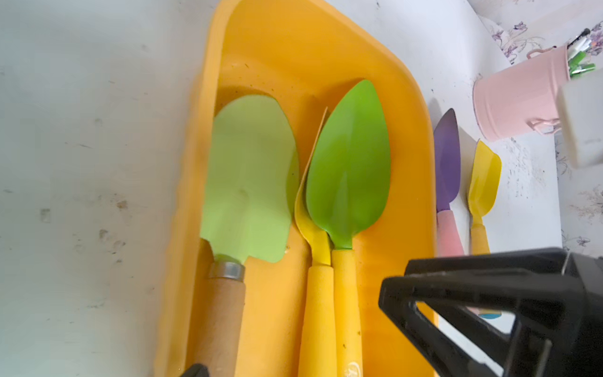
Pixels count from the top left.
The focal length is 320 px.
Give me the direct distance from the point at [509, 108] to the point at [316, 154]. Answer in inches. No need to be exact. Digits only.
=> 13
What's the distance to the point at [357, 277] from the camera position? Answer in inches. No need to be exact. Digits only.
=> 10
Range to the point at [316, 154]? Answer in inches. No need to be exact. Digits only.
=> 9
